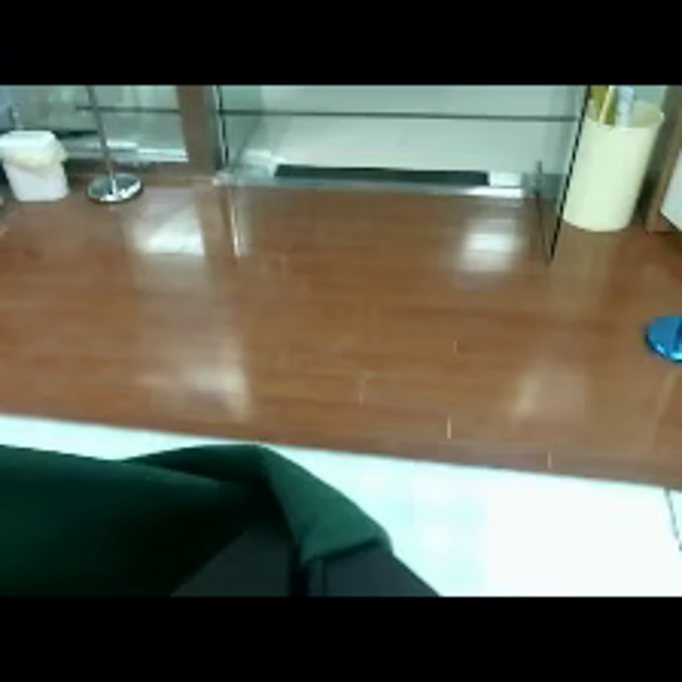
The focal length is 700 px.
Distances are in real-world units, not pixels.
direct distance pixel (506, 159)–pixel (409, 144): 0.17 m.
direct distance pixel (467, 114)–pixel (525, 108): 0.09 m.
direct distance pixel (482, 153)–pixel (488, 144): 0.02 m.
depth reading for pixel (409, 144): 1.26 m.
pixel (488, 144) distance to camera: 1.22 m.
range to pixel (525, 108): 1.17 m.
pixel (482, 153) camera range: 1.24 m.
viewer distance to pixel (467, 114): 1.20 m.
